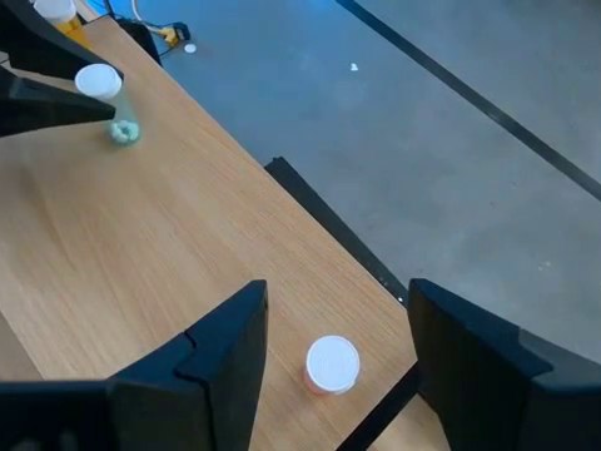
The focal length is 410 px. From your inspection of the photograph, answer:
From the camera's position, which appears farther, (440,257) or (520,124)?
(520,124)

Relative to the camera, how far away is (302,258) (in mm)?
284

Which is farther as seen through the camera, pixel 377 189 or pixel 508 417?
pixel 377 189

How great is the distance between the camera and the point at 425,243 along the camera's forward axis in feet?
4.550

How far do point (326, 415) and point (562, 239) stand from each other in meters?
1.504

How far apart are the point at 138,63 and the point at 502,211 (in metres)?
1.423

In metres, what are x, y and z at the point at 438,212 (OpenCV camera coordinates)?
(0.496, -0.047, 1.445)

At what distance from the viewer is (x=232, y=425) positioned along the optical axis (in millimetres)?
72

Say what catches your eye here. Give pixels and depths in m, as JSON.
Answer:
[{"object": "green bottle", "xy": [123, 128], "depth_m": 0.301}]

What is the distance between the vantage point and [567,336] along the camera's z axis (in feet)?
4.187

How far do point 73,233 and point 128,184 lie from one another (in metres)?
0.050

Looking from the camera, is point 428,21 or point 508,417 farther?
point 428,21

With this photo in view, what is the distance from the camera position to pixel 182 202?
294 millimetres

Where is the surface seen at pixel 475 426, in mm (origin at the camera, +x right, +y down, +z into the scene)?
(32, 37, 73)

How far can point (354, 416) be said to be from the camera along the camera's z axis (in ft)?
0.799

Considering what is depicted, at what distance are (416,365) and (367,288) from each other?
5.8cm

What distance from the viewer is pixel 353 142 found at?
1556mm

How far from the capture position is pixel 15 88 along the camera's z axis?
0.226m
